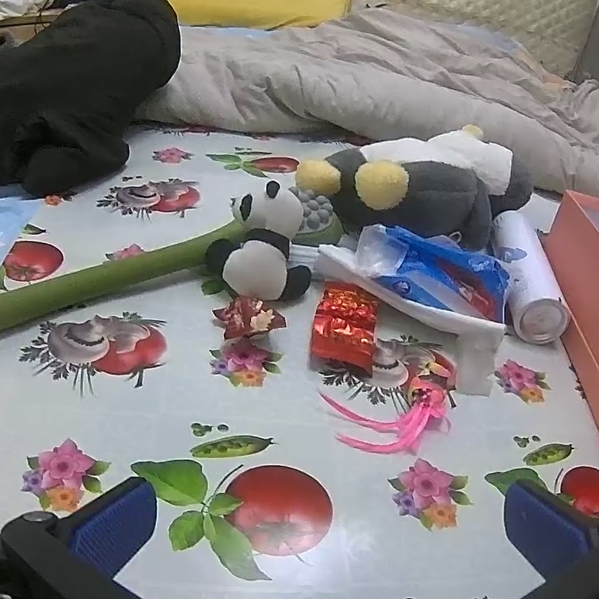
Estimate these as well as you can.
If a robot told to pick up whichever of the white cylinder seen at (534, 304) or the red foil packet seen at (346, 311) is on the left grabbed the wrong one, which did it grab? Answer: the white cylinder
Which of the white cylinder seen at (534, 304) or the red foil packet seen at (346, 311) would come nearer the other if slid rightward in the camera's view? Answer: the red foil packet
